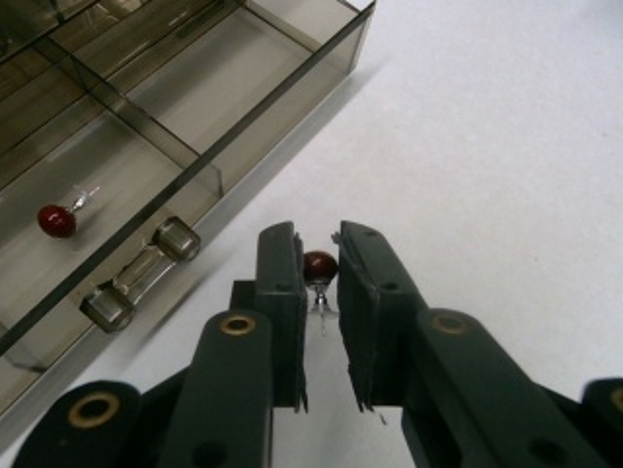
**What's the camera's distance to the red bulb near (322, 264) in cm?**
It's roughly 9 cm from the lens.

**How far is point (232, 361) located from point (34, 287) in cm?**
Around 9 cm.

